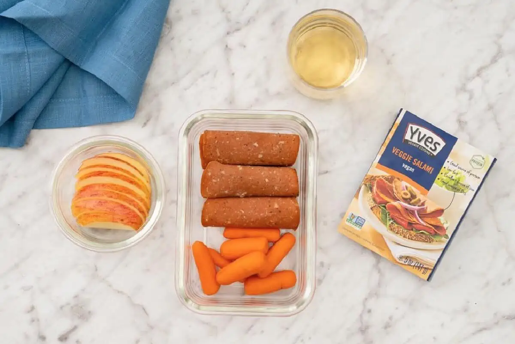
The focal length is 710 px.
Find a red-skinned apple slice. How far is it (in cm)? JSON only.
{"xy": [113, 175], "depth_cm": 69.2}
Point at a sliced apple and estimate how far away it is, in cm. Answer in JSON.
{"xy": [111, 196], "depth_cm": 68.6}
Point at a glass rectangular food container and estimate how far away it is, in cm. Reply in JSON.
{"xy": [215, 238], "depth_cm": 74.0}
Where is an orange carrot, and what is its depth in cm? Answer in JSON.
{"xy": [252, 233], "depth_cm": 71.0}
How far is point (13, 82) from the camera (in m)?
0.715
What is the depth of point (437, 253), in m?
0.741
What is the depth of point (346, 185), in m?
0.754
